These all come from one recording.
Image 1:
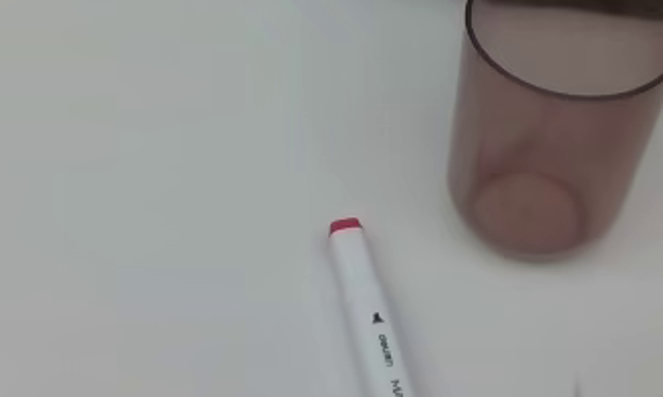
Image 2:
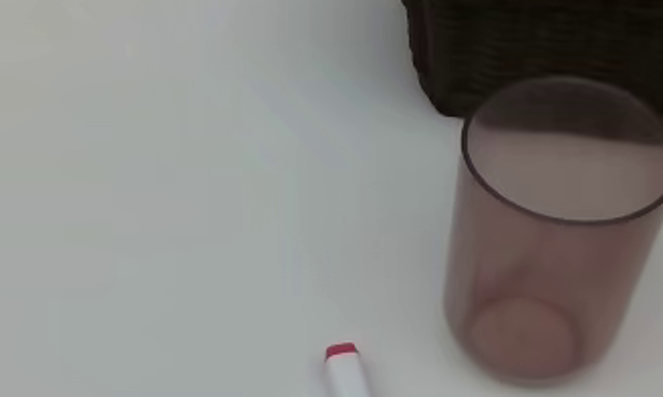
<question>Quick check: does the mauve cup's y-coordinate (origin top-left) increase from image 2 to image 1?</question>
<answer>no</answer>
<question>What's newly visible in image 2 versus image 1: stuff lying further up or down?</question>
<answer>up</answer>
